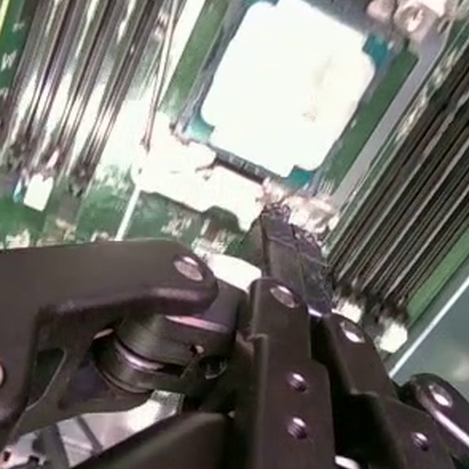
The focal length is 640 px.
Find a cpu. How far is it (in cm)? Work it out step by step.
Position in the image: (284, 74)
Edges: (246, 157), (326, 16)
Size in the image = sqrt((326 - 246)^2 + (157 - 16)^2) = 162 px
True size: about 4.8 cm
Depth = focal length * true size / size in the image = 640 * 4.8 / 162 = 19.0 cm
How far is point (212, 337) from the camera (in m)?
0.111
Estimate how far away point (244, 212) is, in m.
0.216
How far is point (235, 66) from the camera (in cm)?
18.8
